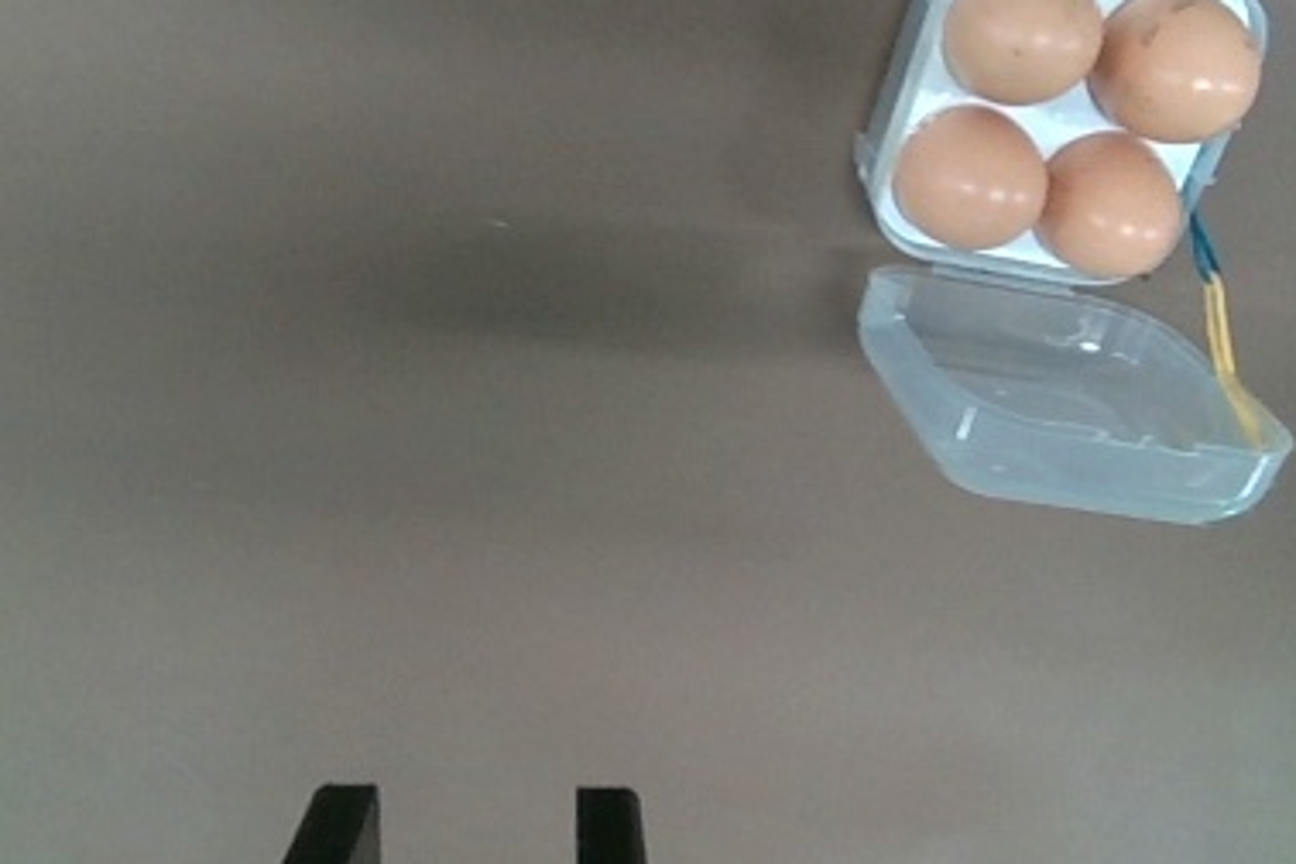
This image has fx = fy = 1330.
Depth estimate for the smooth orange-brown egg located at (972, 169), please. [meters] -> Roughly 0.383 meters from the viewpoint.
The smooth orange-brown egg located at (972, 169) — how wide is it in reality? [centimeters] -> I'd put it at 4.3 centimeters.
